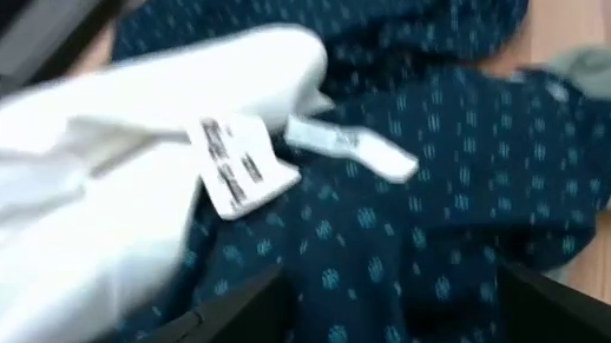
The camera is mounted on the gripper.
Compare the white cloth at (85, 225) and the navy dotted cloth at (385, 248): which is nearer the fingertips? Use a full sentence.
Comparing distances from the fingertips to the white cloth at (85, 225) and to the navy dotted cloth at (385, 248), the shorter one belongs to the navy dotted cloth.
